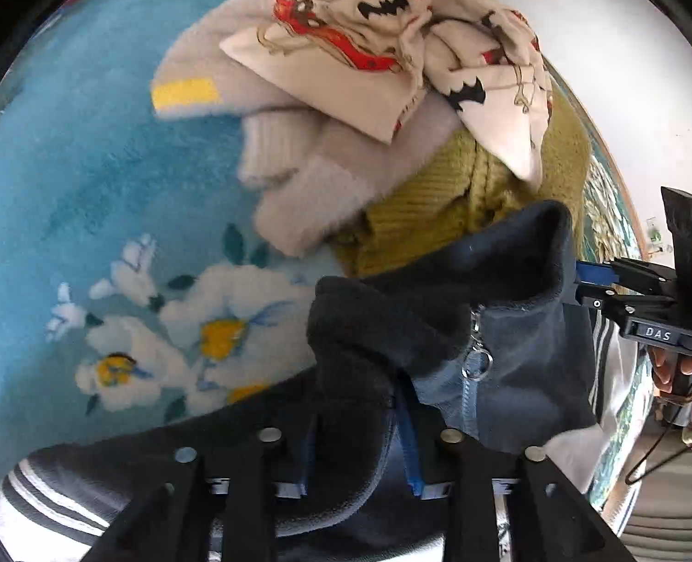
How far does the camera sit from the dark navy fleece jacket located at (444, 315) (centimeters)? Maybe 10.7 centimeters.
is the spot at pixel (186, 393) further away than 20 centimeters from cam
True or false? false
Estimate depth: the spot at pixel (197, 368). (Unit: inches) Maybe 5.3 inches.
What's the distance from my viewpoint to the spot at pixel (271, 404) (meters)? Roughly 0.133 meters.
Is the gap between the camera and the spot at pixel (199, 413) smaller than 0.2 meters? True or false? true
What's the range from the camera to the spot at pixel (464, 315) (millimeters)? Estimated at 103 millimeters.
